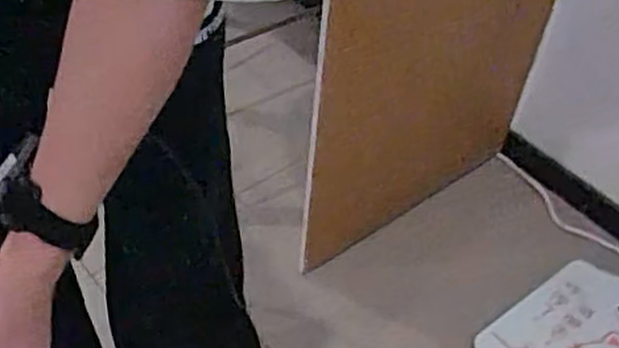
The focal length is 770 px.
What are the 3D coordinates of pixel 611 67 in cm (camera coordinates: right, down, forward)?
(47.8, -16.7, 129.2)

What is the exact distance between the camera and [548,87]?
4.547 ft

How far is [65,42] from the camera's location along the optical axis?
0.478m

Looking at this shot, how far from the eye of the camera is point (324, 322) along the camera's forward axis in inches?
51.02

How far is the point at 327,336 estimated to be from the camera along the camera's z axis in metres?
1.269

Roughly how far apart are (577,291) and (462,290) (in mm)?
177

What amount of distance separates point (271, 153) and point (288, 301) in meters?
0.299

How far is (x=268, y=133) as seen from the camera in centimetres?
147.2

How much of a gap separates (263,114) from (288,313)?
0.403 meters

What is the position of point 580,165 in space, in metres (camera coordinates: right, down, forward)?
(0.459, -0.012, 1.369)

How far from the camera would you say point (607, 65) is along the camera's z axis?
129.6 centimetres

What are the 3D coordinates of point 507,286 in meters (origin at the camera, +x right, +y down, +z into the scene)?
(0.322, 0.187, 1.293)

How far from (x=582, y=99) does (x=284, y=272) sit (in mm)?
577

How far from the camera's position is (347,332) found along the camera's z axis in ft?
4.212

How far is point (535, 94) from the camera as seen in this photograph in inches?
55.20

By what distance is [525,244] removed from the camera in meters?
1.339
